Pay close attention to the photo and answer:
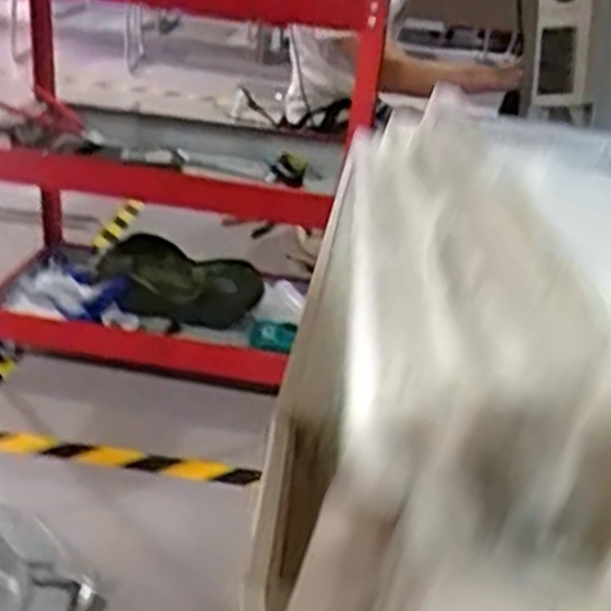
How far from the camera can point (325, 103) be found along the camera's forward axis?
204.8 cm

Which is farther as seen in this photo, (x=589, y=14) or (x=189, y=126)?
(x=189, y=126)

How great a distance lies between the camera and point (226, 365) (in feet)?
5.09

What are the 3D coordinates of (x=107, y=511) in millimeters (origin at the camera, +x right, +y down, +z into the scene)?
(-294, 306, 1320)

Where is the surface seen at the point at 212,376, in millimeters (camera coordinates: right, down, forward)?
(-162, 124, 1559)

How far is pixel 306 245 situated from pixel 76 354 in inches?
29.53

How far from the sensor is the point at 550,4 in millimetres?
1697

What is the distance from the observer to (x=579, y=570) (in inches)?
2.54

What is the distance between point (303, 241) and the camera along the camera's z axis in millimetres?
2193

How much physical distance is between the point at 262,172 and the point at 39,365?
53.3cm

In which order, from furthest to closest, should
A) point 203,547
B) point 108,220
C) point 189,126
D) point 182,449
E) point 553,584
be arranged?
point 108,220 → point 189,126 → point 182,449 → point 203,547 → point 553,584

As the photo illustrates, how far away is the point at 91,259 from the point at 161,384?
351 mm

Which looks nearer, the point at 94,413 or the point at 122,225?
the point at 94,413

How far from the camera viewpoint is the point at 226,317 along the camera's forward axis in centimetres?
172.0

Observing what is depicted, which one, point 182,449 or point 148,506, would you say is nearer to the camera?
point 148,506

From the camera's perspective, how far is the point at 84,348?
1.61 m

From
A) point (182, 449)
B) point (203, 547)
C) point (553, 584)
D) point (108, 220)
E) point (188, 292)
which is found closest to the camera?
point (553, 584)

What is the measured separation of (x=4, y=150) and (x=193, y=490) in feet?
2.08

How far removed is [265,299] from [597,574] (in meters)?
1.71

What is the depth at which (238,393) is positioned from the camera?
153.4 centimetres

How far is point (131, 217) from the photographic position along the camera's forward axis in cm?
229.0

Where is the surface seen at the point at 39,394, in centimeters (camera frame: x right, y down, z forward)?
(-46.7, 15.7, 156.7)

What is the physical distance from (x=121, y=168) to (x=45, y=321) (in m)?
0.35
